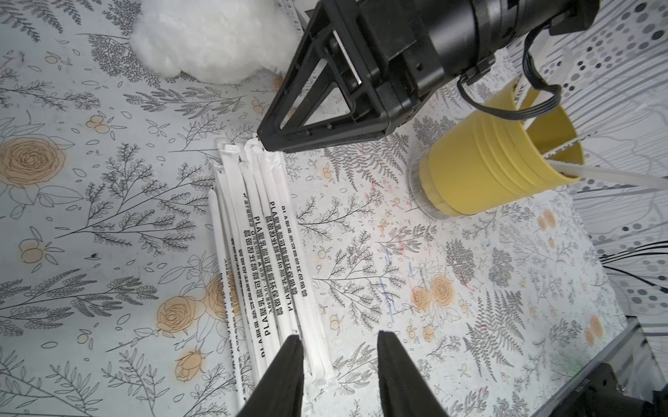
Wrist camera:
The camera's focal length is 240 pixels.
(1) Is your hand currently to the right of the straws at (260, 252)?
Solution: Yes.
(2) On which side of the yellow storage container at (481, 173) do the gripper's jaws appear in the photo, left or right?
Solution: left
(3) Direction in the image for moving the yellow storage container at (481, 173) to the straws at (260, 252)? Answer up or down.
Solution: down
